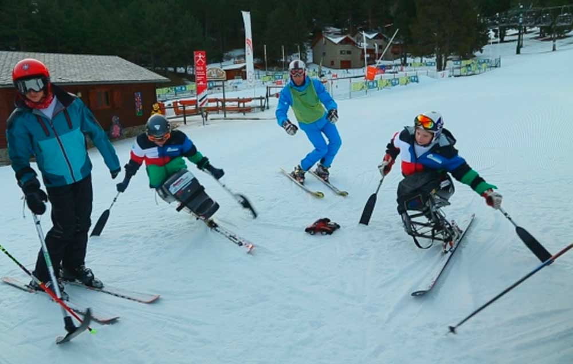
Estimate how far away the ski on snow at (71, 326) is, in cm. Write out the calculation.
Edge pixels: (55, 340), (92, 316)
True span: about 29.7 cm
Apparent span = sqrt((92 - 55)^2 + (340 - 316)^2) = 44 px
Focal length: about 450 px
Distance = focal length * true span / apparent span = 450 * 29.7 / 44 = 303.8 cm
